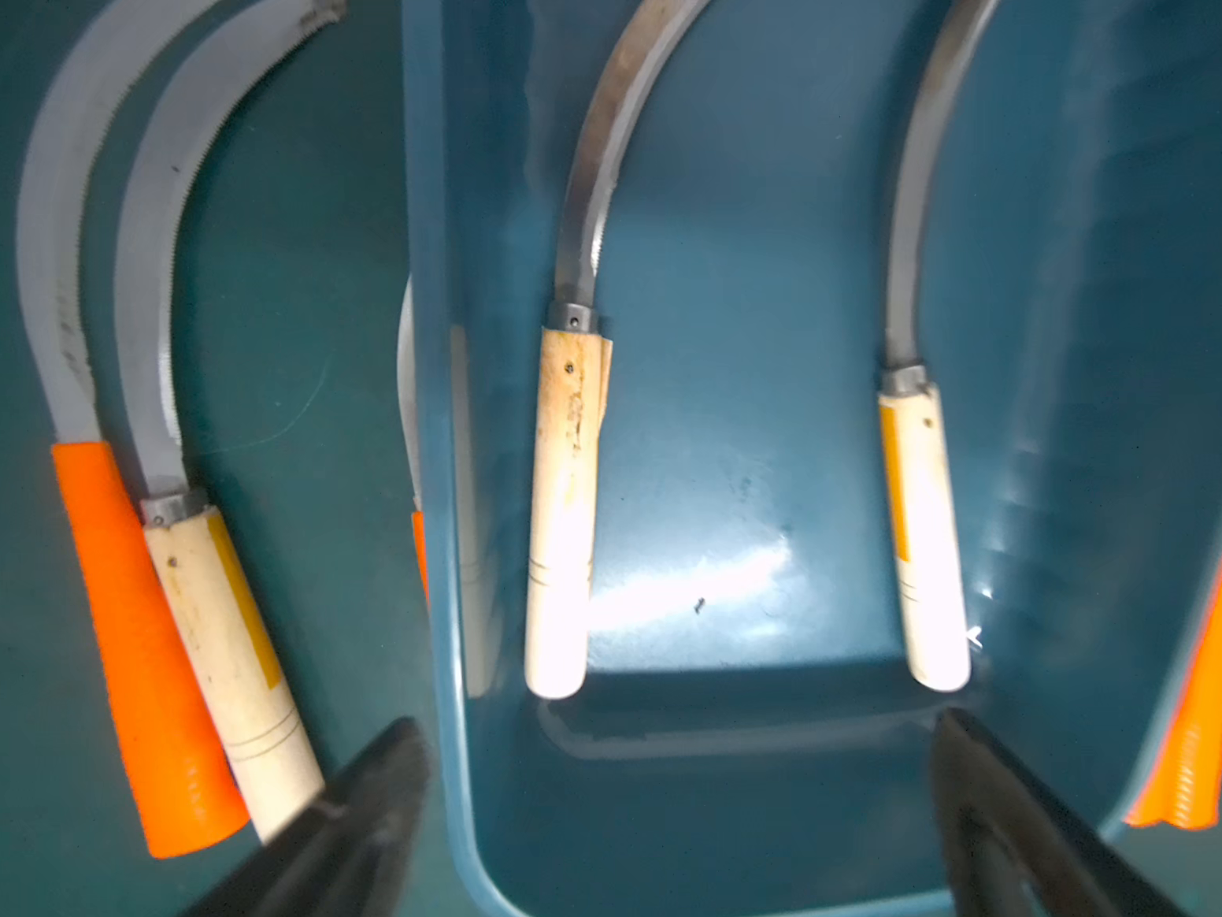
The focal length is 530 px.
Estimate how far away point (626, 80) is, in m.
0.170
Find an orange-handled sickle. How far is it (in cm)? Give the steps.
Pixel: (190, 805)
Edges: (68, 443), (203, 847)
Apparent size = √((203 - 68)² + (847 - 443)²) = 426 px
Actual size ≈ 14.4 cm
Distance = focal length × actual size / apparent size = 530 × 14.4 / 426 = 17.9 cm
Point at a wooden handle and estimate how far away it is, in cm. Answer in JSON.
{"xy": [232, 655], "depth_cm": 18.4}
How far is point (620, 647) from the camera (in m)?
0.224
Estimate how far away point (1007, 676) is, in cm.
23.8
